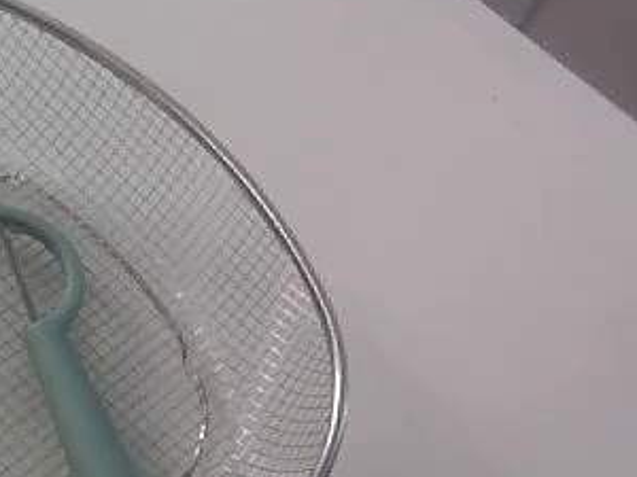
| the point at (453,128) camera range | 61.8 centimeters. |
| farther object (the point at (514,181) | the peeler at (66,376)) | The point at (514,181). |
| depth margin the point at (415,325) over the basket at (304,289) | 7.1 centimeters. |
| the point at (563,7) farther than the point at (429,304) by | 47.6 centimeters. |
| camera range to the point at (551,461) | 51.0 centimeters. |
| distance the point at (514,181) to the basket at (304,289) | 19.7 centimeters. |
